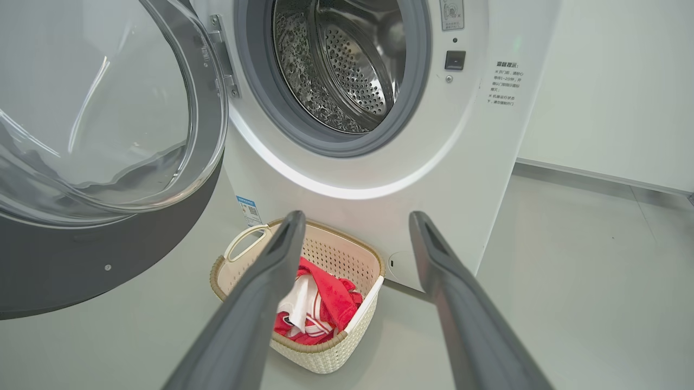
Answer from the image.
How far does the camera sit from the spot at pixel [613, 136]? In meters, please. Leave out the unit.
0.730
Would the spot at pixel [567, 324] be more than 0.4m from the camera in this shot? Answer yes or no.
yes
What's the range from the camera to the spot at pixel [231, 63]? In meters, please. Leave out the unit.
0.468
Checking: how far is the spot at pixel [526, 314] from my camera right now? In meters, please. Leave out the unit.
0.541
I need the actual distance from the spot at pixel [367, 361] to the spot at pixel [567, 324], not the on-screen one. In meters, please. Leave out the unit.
0.412
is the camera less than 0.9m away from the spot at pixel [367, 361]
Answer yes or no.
yes
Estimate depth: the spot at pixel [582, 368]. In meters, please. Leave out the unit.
0.450
